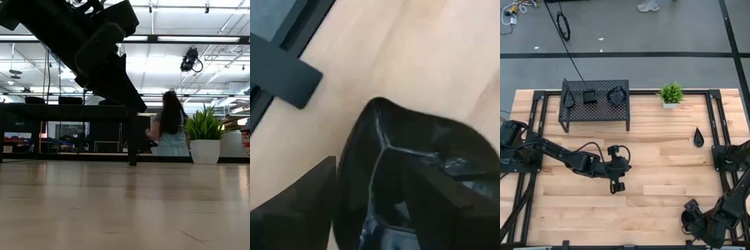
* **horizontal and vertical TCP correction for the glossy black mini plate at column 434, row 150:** Right by 2.9 cm and up by 0.9 cm.
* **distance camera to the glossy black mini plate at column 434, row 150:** 10.5 cm.
